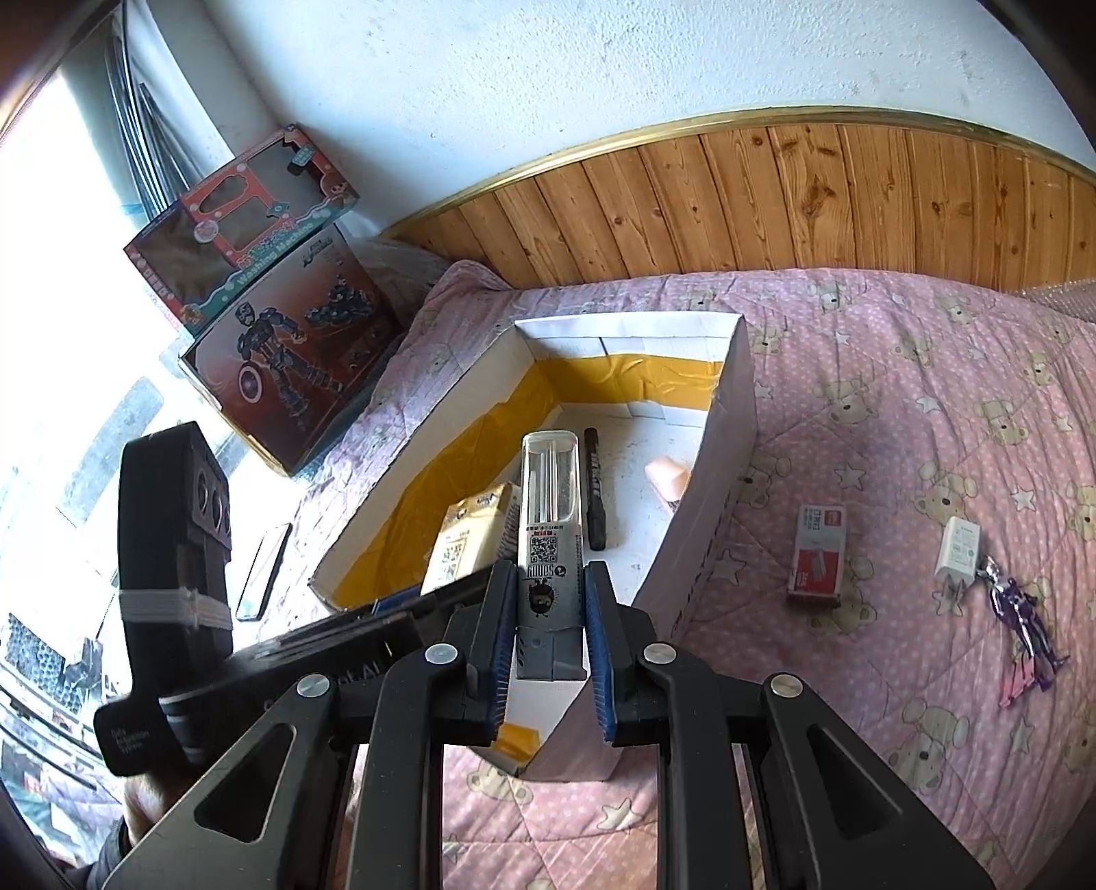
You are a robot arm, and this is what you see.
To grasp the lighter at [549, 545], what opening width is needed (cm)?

approx. 1.8 cm

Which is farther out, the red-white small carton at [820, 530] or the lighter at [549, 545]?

the red-white small carton

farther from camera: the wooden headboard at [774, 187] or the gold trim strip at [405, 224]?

the gold trim strip

